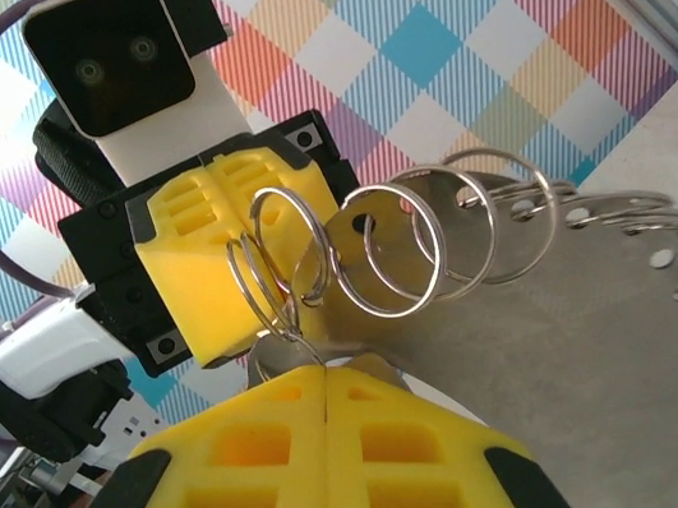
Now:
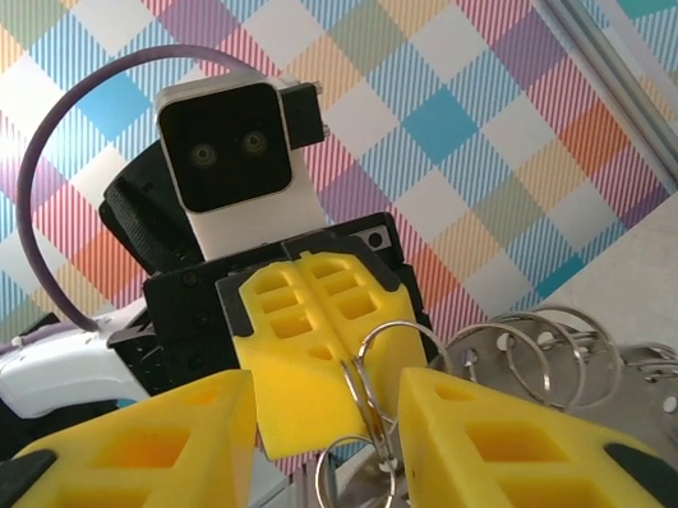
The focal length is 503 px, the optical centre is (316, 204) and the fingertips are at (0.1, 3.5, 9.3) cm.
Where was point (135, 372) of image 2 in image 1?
[107, 326]
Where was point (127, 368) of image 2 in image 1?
[98, 325]
